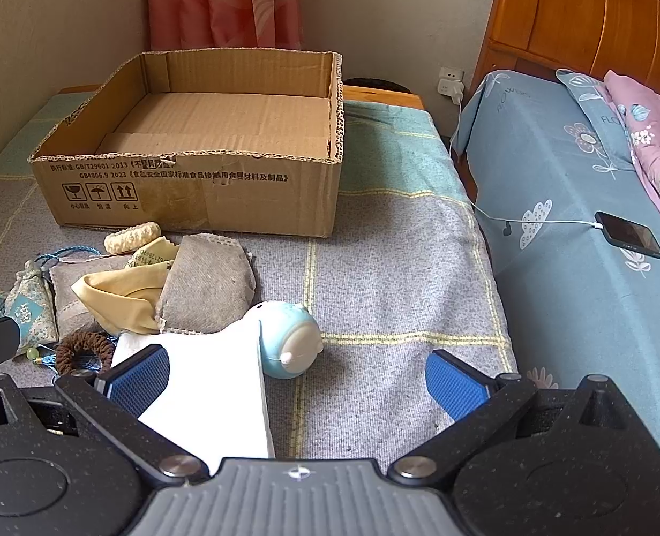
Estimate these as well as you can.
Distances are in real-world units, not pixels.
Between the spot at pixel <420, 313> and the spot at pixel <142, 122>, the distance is 35.8 centimeters.
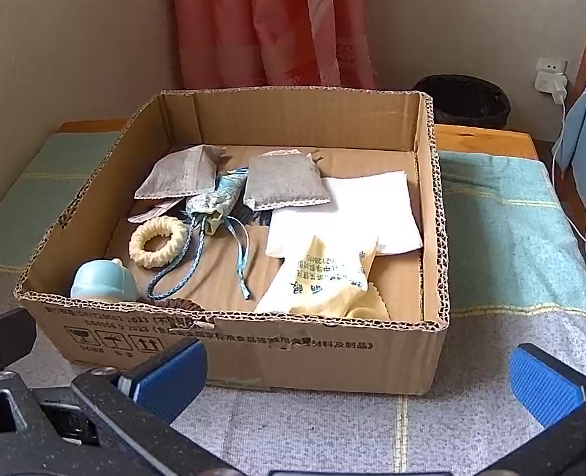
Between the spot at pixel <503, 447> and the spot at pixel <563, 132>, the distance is 101.9 centimeters.
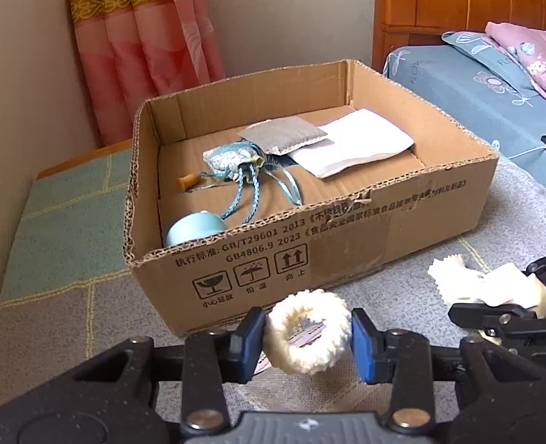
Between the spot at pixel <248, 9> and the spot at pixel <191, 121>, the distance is 88.6 centimeters.
